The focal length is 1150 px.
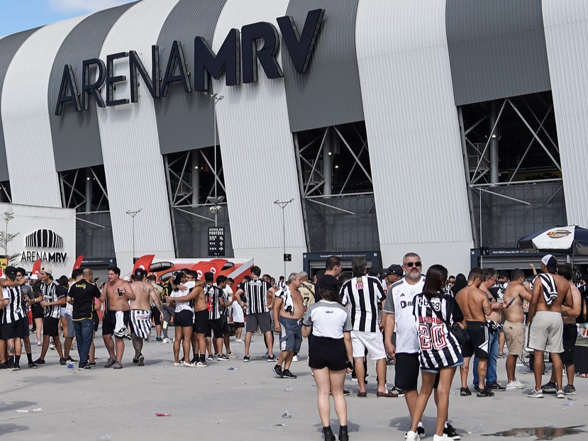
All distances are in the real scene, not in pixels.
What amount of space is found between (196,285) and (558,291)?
23.3 ft

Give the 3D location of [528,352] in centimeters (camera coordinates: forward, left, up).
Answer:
(1709, -334, -189)

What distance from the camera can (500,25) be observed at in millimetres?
43042

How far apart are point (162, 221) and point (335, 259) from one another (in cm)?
3855

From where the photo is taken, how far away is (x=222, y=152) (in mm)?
52386

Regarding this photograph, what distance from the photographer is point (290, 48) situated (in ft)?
160

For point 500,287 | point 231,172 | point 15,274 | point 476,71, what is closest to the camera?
point 15,274

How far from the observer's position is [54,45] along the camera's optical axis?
5967cm

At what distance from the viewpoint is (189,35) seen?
53.4 m

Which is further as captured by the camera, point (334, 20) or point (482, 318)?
point (334, 20)

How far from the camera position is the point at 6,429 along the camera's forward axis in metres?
12.1

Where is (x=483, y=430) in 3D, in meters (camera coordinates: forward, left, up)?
(12.59, -1.99, -2.23)

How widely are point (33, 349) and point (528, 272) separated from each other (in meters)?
21.2

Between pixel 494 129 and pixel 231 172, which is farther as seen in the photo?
pixel 231 172

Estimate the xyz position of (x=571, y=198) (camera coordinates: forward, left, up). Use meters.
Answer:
(42.46, -9.82, 0.79)

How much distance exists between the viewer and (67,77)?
56.9 meters

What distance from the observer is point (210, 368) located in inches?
840

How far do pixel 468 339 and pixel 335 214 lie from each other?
34829 millimetres

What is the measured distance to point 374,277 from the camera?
12.8 meters

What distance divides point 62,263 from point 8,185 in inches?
289

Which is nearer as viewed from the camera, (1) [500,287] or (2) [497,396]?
(2) [497,396]

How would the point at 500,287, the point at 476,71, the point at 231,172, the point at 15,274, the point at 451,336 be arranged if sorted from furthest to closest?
the point at 231,172 → the point at 476,71 → the point at 500,287 → the point at 15,274 → the point at 451,336

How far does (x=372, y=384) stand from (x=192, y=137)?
1439 inches
